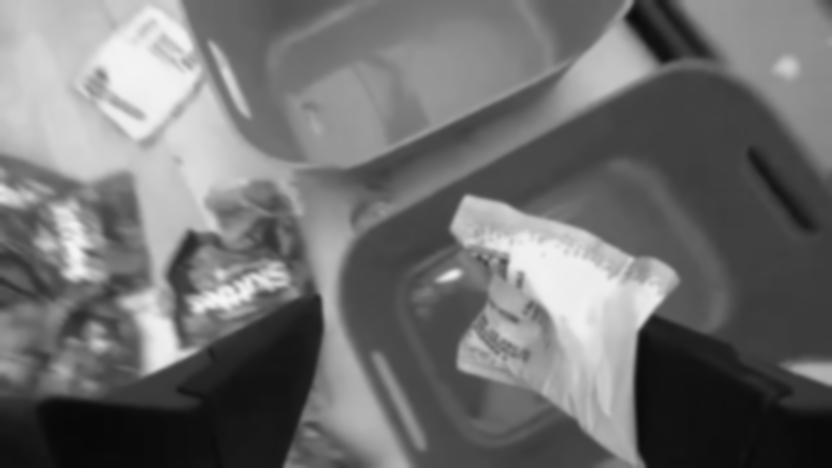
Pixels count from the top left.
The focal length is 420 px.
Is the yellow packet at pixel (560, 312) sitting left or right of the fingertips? right
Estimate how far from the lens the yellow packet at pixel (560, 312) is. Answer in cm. 8.9 cm
